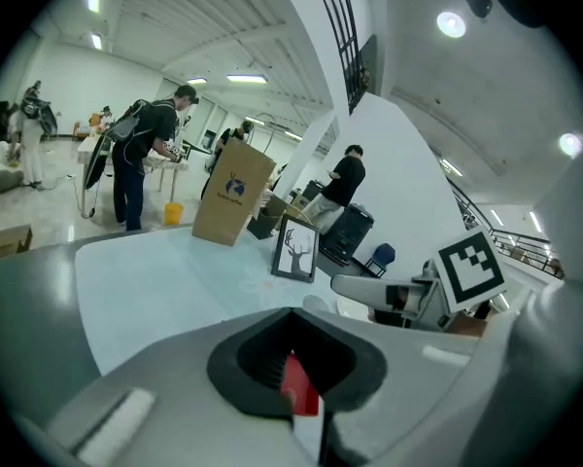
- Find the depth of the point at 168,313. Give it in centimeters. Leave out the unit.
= 17.8
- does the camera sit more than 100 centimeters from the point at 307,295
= Nope.
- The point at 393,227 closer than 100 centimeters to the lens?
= Nope.
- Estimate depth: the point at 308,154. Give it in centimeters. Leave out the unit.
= 238.5
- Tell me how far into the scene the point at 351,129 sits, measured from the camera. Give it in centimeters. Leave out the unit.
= 270.9
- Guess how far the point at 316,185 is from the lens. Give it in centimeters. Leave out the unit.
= 245.8
